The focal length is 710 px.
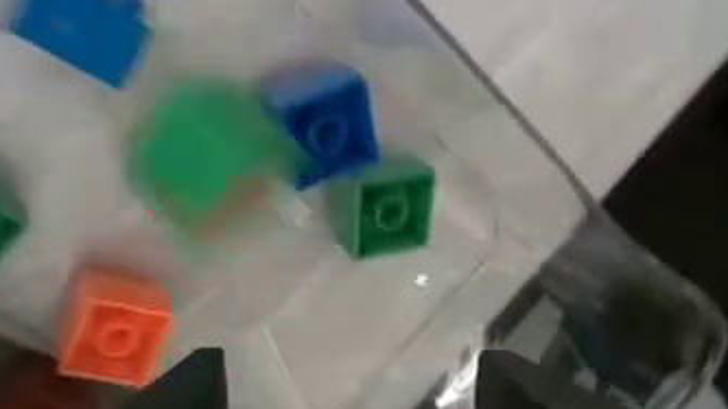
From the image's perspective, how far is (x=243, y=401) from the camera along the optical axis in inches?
12.03

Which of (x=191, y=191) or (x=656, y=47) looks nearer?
(x=191, y=191)

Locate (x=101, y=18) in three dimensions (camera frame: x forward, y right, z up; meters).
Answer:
(0.181, -0.069, 0.048)

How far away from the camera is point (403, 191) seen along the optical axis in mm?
266

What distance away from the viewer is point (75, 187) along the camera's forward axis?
231mm

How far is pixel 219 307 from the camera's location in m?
0.280

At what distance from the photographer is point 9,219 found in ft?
0.697

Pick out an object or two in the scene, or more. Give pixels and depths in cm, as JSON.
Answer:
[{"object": "small blocks", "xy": [114, 324], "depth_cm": 22.9}, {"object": "blurry green block", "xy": [206, 145], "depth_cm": 24.7}]

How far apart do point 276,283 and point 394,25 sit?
0.360 ft

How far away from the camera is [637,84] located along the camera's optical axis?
1.100ft

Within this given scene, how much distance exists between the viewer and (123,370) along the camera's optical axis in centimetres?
23.8

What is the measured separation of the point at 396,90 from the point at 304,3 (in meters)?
0.052

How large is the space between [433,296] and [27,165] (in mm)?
189

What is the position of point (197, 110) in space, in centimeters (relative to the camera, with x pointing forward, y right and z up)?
(24.2, -5.8, 3.2)

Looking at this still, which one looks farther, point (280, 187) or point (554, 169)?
point (554, 169)

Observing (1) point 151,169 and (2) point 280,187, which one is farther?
(2) point 280,187

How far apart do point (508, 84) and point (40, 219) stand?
190mm

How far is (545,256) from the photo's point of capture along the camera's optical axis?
0.358m
